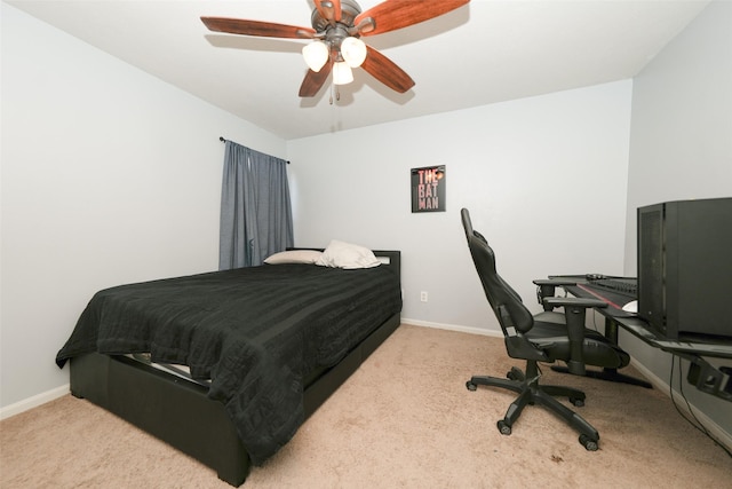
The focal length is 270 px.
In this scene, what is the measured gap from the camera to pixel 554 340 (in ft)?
4.51

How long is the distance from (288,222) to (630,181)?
3673mm

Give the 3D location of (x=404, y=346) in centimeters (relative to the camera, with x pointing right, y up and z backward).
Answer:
(37, -97, -256)

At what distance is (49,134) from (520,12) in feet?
10.1

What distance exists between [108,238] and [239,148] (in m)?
1.56

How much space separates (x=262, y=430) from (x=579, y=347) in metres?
1.49

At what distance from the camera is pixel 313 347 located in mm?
1461

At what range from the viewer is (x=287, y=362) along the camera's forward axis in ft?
4.03

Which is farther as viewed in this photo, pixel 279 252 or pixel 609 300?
pixel 279 252

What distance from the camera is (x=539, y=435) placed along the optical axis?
1.42 m

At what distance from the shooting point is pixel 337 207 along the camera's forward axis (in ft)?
11.8

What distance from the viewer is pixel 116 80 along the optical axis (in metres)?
2.08

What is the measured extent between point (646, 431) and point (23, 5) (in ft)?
14.2

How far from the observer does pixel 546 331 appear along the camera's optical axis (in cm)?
155

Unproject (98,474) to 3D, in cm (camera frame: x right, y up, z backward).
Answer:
(-120, -103, -121)

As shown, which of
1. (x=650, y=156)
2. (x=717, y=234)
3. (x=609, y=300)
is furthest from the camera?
(x=650, y=156)

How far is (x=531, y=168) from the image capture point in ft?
8.77

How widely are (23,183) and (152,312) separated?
1241 millimetres

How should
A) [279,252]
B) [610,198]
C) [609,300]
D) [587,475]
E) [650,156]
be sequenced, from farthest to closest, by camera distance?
[279,252] > [610,198] > [650,156] > [609,300] > [587,475]

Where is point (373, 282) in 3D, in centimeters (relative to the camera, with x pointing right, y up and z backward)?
(7, -35, -246)

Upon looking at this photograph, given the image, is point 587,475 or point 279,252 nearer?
point 587,475

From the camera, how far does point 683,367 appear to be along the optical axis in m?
1.63

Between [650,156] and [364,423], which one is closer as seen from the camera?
[364,423]
